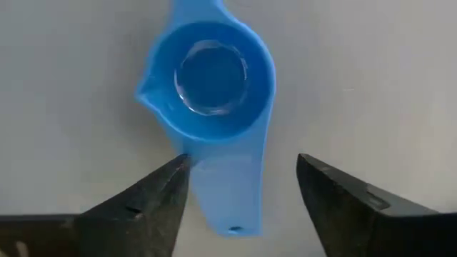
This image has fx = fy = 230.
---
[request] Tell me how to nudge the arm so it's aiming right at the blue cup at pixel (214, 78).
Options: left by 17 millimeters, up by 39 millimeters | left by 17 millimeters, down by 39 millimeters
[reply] left by 17 millimeters, up by 39 millimeters
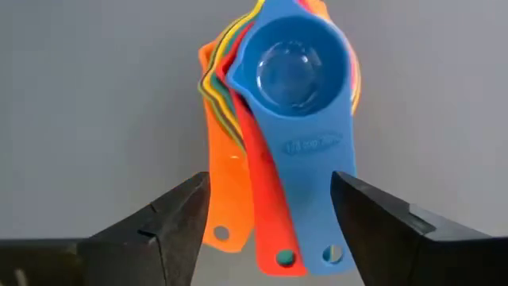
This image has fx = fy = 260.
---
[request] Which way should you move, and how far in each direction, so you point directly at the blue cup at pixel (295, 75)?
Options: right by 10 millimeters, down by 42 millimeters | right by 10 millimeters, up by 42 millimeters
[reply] right by 10 millimeters, up by 42 millimeters
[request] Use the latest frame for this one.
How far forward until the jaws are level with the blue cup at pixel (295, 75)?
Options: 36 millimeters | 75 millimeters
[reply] 36 millimeters
